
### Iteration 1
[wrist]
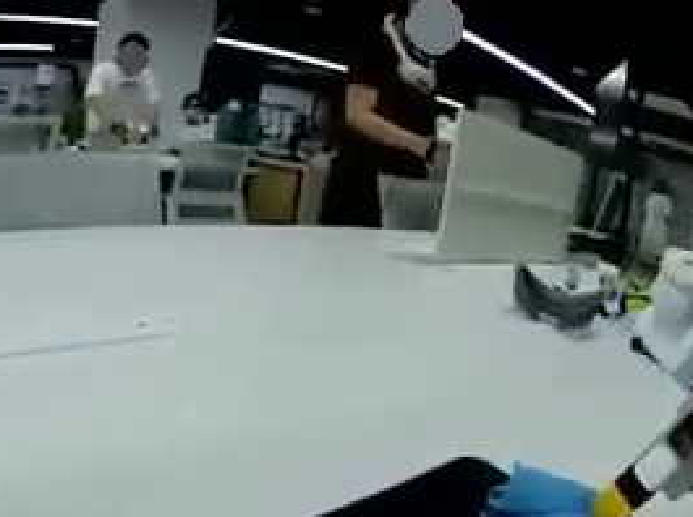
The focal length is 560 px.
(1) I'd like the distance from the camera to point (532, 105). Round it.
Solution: about 5.73 metres
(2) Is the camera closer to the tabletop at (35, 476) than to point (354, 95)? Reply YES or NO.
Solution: YES
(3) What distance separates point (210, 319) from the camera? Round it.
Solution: about 0.69 metres
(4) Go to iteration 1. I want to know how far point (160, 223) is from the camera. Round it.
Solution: about 1.29 metres
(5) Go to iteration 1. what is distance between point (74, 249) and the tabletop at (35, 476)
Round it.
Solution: about 0.72 metres

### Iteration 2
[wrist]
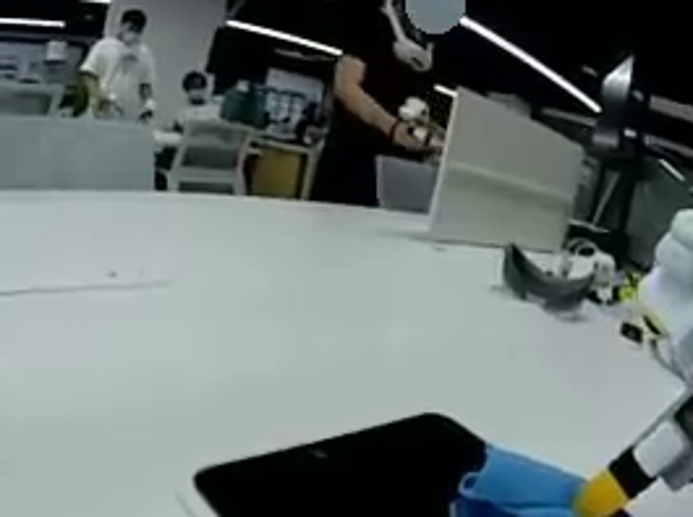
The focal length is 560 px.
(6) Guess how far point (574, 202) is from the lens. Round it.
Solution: about 1.81 metres
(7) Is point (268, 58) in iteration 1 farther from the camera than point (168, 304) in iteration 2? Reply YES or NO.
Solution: YES
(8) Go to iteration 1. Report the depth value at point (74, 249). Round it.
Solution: about 0.96 metres

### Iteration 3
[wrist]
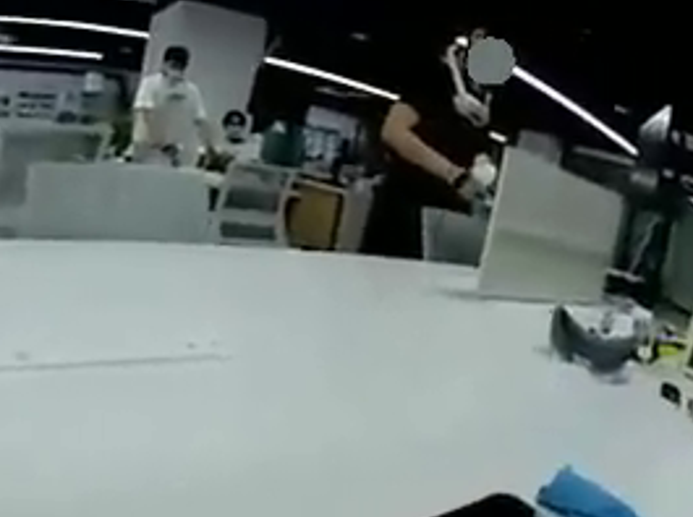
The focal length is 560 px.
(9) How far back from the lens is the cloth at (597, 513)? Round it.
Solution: about 0.44 metres
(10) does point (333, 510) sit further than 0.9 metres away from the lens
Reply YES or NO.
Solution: NO
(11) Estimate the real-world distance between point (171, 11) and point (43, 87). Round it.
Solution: about 1.45 metres
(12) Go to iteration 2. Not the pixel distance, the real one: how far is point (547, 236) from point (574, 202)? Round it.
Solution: about 0.19 metres
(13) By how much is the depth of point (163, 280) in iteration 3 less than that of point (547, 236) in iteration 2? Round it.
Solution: 0.80 metres
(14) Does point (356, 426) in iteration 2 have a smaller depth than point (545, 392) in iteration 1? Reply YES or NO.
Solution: YES
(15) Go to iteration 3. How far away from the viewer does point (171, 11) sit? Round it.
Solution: about 4.65 metres
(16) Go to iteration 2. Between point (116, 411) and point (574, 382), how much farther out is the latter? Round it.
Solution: about 0.29 metres
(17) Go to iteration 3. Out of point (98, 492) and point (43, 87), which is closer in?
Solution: point (98, 492)
